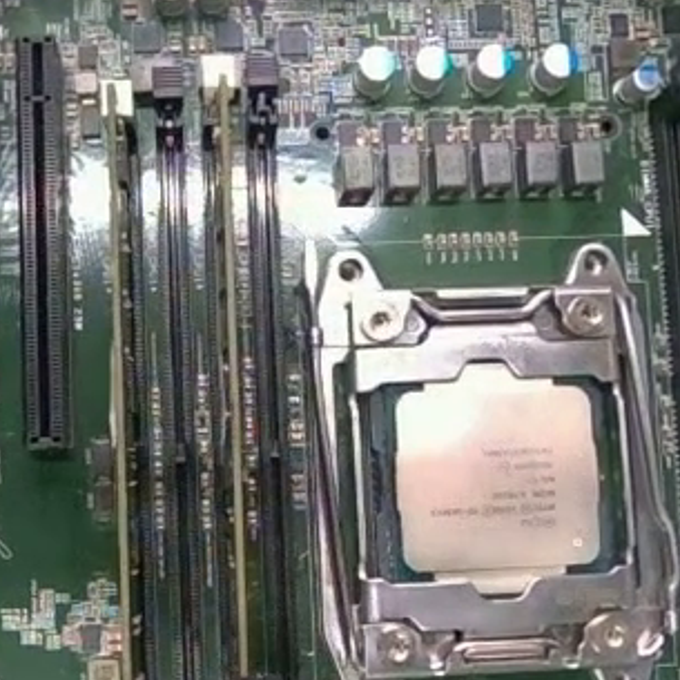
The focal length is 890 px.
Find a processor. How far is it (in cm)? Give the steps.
Location: (491, 480)
Edge pixels: (497, 364), (497, 576)
Size in pixels = 576 - 364 = 212 px
True size ~ 4.5 cm
Depth = focal length * true size / size in pixels = 890 * 4.5 / 212 = 18.9 cm
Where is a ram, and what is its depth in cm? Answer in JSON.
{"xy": [235, 393], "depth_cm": 19.5}
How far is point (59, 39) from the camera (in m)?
0.202
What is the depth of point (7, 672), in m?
0.190
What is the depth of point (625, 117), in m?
0.204
